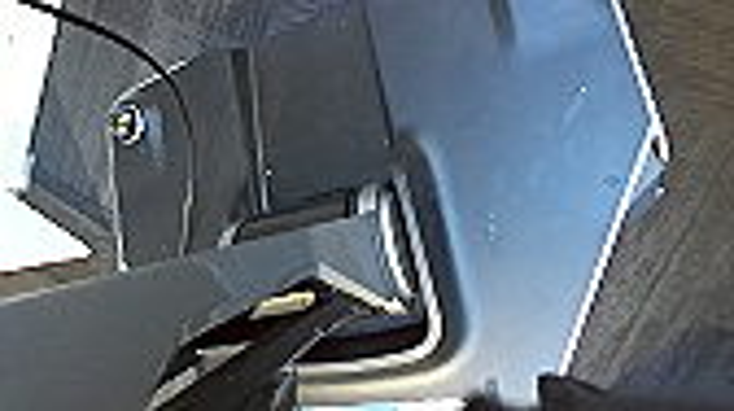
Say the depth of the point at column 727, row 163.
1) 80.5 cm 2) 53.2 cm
2
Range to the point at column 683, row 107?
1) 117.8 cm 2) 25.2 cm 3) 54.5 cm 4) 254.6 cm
3
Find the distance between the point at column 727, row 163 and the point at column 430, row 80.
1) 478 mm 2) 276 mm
1
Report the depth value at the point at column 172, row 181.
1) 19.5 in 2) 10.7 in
1
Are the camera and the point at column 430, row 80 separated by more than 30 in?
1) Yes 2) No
2
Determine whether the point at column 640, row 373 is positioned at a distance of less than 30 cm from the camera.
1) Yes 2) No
2
